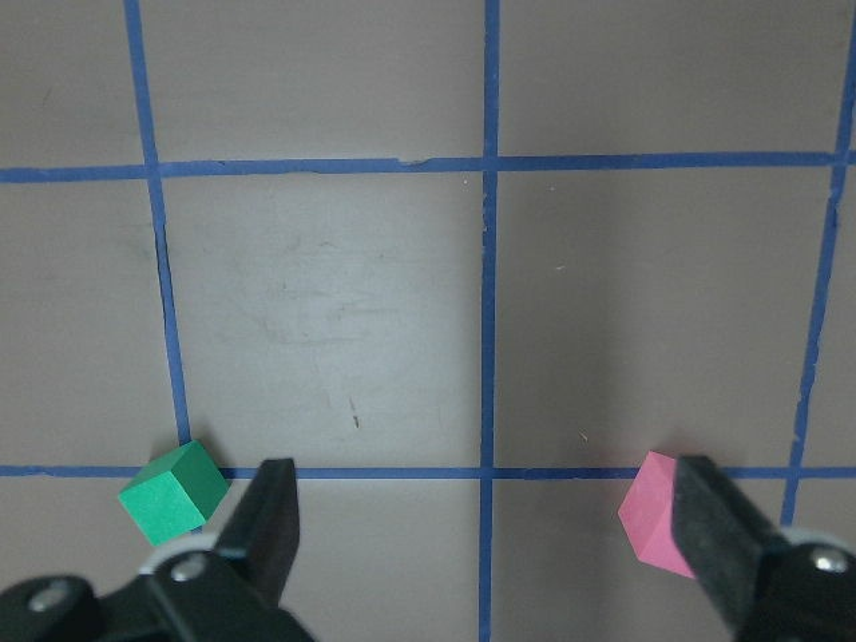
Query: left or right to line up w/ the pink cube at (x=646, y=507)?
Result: Right.
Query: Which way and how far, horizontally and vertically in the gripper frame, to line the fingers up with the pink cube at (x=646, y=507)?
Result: 133mm to the right, then 156mm down.
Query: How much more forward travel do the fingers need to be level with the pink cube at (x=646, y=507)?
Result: About 271mm.
